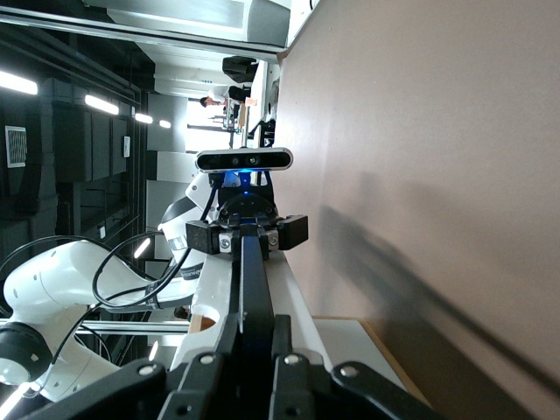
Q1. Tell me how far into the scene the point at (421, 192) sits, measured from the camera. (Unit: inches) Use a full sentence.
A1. The distance from the camera to the point at (421, 192) is 12.3 in.

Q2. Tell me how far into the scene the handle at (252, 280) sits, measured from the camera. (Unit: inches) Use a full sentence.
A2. The distance from the camera to the handle at (252, 280) is 7.0 in.

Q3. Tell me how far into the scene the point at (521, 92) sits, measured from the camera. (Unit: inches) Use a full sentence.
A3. The distance from the camera to the point at (521, 92) is 8.3 in.

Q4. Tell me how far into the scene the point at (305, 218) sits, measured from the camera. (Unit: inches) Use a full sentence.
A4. The distance from the camera to the point at (305, 218) is 13.3 in.

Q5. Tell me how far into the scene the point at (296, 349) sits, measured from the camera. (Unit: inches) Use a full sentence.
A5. The distance from the camera to the point at (296, 349) is 5.8 in.

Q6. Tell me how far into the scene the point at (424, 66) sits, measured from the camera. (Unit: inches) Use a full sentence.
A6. The distance from the camera to the point at (424, 66) is 12.6 in.

